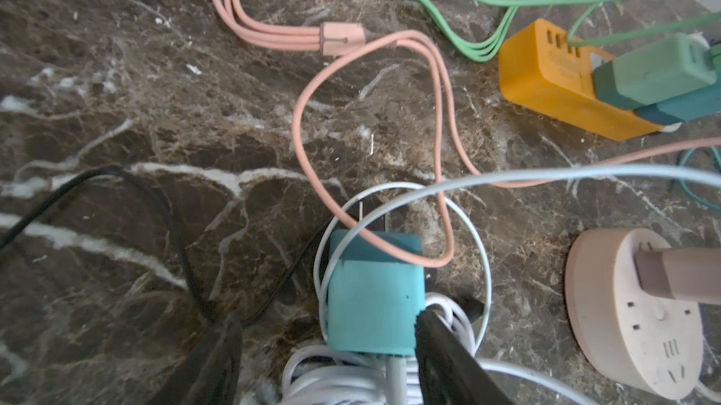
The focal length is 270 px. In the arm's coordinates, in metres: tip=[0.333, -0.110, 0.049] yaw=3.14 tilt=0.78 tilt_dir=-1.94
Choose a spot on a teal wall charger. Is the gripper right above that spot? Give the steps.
Teal wall charger: pixel (376, 308)
Going straight down, the gripper lands at: (296, 306)
Gap right in the picture ≈ 0.025 m
Gap up in the picture ≈ 0.004 m
Picture right, in the arm's axes = (cos(yaw), sin(yaw)) = (cos(3.14), sin(3.14)) = (-1.000, 0.002)
Picture up, in the arm's axes = (-sin(yaw), cos(yaw)) = (-0.002, -1.000)
Move = gap right × picture right + gap up × picture up = 0.025 × (-1.000, 0.002) + 0.004 × (-0.002, -1.000) = (-0.025, -0.004) m
New position = tip + move = (0.333, -0.110) + (-0.025, -0.004) = (0.308, -0.114) m
Distance to move = √((-0.025)² + (-0.004)²) = 0.025 m
Lined up (within 0.02 m)? 0.025 ≥ 0.02, so no
